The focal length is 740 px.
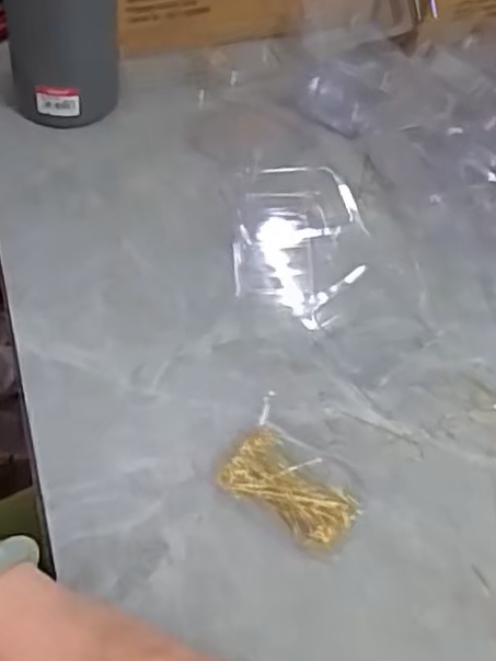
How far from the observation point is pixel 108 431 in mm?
421

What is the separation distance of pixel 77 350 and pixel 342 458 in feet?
0.549

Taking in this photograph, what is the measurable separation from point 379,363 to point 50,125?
0.317 meters

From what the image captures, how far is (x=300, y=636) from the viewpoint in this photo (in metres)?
0.372

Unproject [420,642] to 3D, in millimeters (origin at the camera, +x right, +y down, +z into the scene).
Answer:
(81, 144, 377)

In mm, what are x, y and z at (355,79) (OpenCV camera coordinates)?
(95, -223, 636)

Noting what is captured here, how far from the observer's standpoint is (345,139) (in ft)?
1.972

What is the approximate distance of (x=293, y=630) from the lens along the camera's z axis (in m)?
0.373

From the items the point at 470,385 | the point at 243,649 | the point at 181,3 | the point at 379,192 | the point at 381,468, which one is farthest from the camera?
the point at 181,3

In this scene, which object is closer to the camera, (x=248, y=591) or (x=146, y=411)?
(x=248, y=591)

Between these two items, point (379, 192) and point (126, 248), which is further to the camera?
point (379, 192)

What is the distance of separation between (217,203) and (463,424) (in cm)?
22.5

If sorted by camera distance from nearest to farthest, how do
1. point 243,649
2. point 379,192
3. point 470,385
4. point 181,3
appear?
point 243,649
point 470,385
point 379,192
point 181,3

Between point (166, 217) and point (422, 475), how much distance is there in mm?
241

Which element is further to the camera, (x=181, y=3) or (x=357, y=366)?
(x=181, y=3)

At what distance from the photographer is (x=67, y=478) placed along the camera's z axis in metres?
0.401

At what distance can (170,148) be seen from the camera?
0.571 m

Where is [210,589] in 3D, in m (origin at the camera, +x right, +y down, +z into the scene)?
(-0.019, 0.122, 0.379)

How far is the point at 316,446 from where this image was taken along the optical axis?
42.7 cm

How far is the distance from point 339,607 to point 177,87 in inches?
16.79

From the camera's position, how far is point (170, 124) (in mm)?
589

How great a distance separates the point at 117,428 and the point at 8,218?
183 mm

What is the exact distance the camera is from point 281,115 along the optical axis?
611 millimetres
